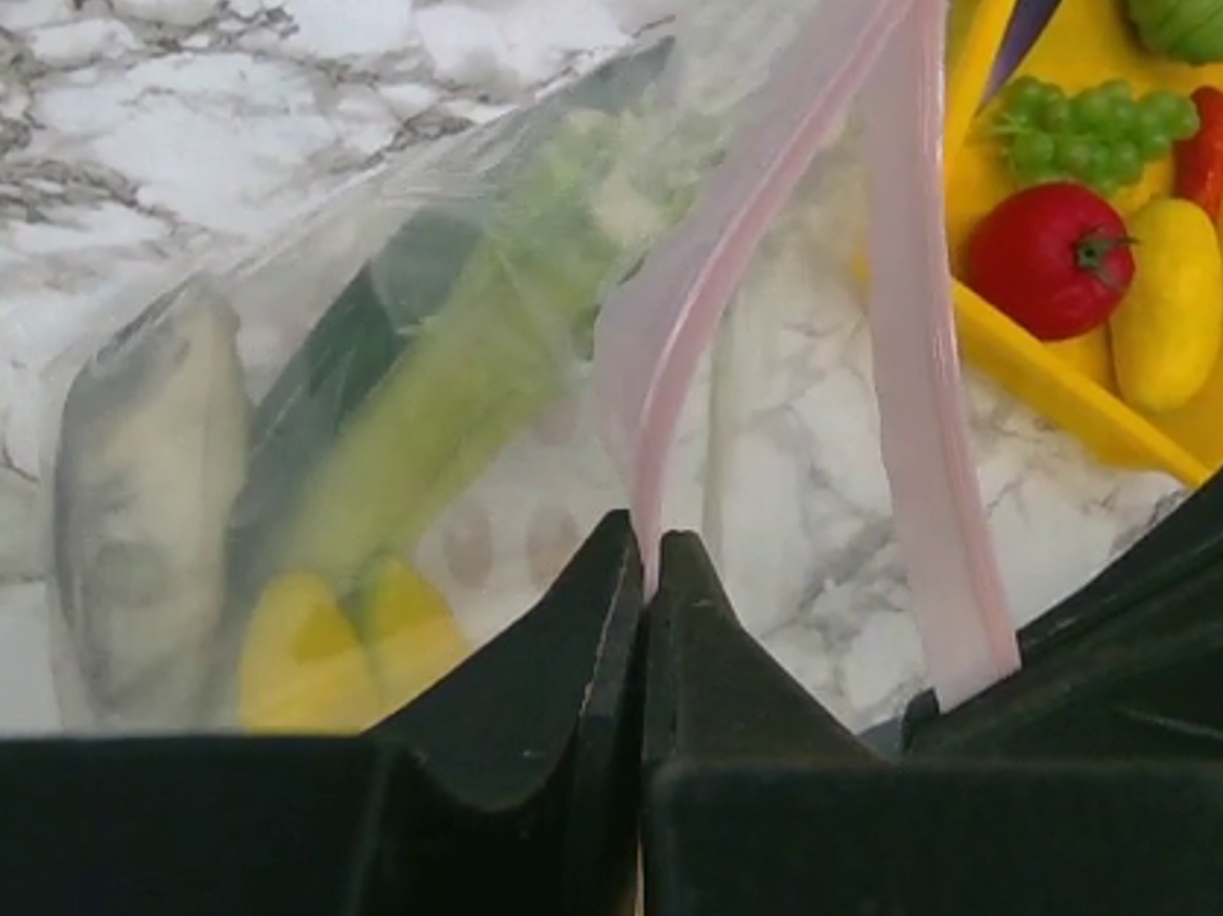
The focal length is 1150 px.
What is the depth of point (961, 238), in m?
0.60
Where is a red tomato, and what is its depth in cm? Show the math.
Position in the image: (1048, 258)
Edge pixels: (993, 212), (1118, 303)
Size in the image = √((1118 - 993)² + (303 - 212)²) = 155 px
Actual size ≈ 7.5 cm
Depth = focal length · actual size / size in the image = 1150 · 7.5 / 155 = 55.6 cm
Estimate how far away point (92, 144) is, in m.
0.40
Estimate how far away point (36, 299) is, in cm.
38.7
